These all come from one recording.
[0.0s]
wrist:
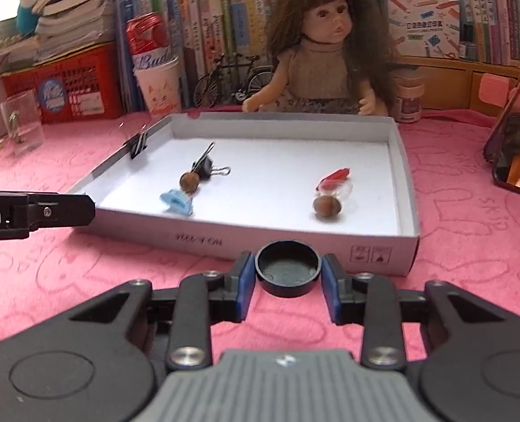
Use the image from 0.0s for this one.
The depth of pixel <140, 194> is three hundred thirty-five millimetres.
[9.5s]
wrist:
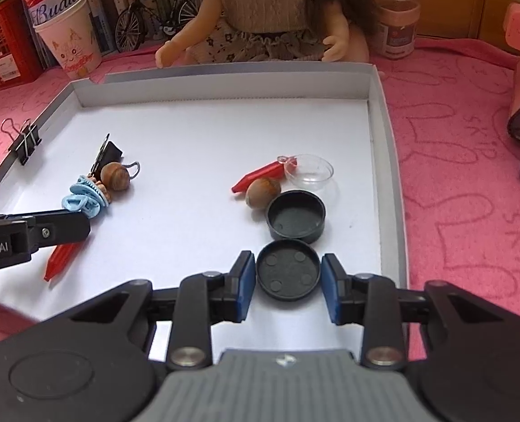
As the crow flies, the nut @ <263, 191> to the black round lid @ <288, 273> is fifty-two millimetres.
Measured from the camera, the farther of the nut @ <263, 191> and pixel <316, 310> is the nut @ <263, 191>.
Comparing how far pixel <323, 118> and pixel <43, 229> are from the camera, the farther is pixel <323, 118>.
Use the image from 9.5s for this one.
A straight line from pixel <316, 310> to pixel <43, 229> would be one hundred forty-seven millimetres long.
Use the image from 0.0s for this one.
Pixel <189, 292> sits eighty-seven millimetres from the camera.
